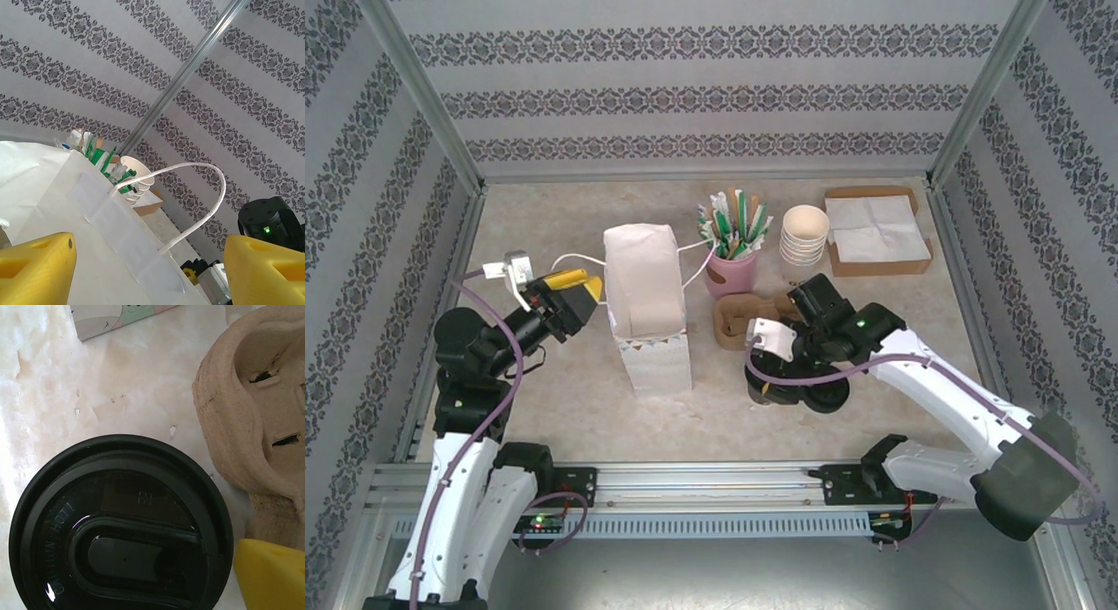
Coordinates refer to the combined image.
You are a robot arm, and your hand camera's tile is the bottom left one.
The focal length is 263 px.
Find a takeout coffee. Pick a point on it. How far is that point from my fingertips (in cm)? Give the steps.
Where the fingertips would meet: pixel (117, 553), depth ≈ 9.3 cm
Takeout coffee: pixel (55, 512), depth ≈ 9.5 cm
Ahead = object depth - fingertip depth = 9.5 - 9.3 = 0.2 cm
Right of the fingertips ≈ -2.2 cm
Down from the fingertips ≈ -1.4 cm
Straight-line distance = sqrt(ahead^2 + right^2 + down^2) = sqrt(0.2^2 + (-2.2)^2 + (-1.4)^2) = 2.6 cm
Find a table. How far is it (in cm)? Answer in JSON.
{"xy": [2, 391], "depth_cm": 21.5}
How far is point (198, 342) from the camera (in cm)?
22.2
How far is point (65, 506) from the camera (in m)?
0.095
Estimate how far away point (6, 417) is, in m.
0.214
